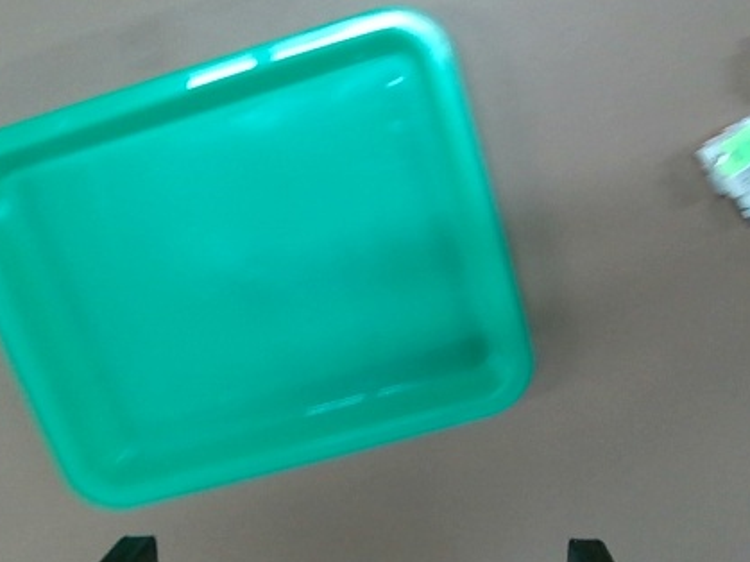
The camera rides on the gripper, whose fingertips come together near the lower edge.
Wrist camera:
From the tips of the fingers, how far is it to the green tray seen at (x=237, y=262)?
It measures 33.4 cm.
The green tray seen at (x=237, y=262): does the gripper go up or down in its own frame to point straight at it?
The gripper should go up.
